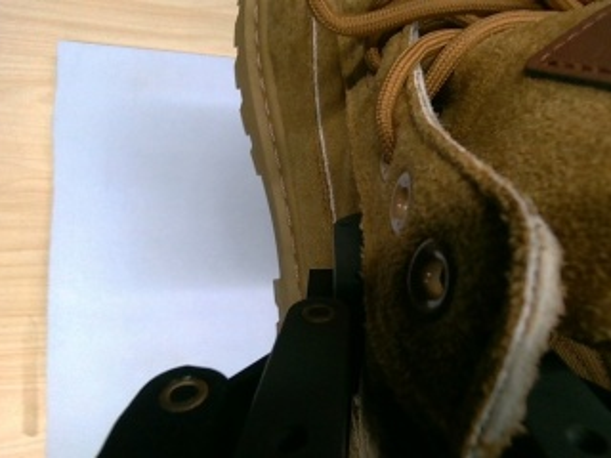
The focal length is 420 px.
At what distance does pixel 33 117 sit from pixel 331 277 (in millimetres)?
340

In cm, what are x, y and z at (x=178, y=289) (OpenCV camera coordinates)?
(-10.0, 4.8, 34.0)

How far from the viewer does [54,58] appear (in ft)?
1.123

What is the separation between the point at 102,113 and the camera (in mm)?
340

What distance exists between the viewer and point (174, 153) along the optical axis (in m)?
0.347

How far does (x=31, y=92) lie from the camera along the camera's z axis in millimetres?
341

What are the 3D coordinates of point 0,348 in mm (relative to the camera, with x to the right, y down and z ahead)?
(-227, 90, 331)

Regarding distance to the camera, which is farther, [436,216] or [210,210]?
[210,210]

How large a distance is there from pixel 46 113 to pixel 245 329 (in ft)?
0.756

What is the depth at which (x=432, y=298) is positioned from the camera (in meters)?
0.064

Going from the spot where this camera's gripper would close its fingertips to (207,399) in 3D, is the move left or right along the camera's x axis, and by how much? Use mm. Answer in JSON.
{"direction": "left", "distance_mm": 35}

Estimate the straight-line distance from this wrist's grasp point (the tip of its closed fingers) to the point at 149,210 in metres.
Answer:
0.270

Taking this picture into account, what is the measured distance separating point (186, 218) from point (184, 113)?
3.42 inches

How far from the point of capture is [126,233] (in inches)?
13.24

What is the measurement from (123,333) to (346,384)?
311 mm

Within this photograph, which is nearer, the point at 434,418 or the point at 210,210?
the point at 434,418

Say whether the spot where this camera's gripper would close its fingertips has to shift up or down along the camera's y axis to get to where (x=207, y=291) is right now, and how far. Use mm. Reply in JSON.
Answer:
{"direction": "down", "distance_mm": 43}

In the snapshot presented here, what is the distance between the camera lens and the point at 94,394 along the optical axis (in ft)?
1.065

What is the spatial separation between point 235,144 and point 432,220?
30.8 centimetres

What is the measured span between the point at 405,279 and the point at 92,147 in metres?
0.331

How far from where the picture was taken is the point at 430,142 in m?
0.071

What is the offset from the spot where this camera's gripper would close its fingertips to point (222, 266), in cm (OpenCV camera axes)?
(-8.7, 2.3, 23.5)

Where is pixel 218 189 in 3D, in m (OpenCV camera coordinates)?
(-0.071, -0.032, 0.351)

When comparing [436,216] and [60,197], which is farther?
[60,197]

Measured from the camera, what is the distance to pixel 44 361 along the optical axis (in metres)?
0.322
